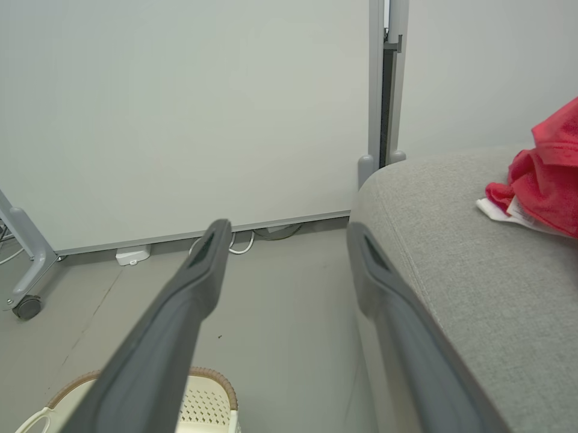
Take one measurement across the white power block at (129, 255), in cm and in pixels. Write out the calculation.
Physical size ≈ 9.8 cm
Edge pixels: (116, 257), (150, 253)
Size in the image = √((150 - 116)² + (257 - 253)²) = 34 px
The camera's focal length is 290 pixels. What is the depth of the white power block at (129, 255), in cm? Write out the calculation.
Depth = focal length × physical size / size in the image = 290 × 9.8 / 34 = 83.6 cm
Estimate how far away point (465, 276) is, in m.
0.26
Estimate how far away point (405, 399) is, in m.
0.06
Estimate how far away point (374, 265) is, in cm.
8.3
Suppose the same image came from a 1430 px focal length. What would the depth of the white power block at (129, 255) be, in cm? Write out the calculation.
Depth = focal length × physical size / size in the image = 1430 × 9.8 / 34 = 412.2 cm
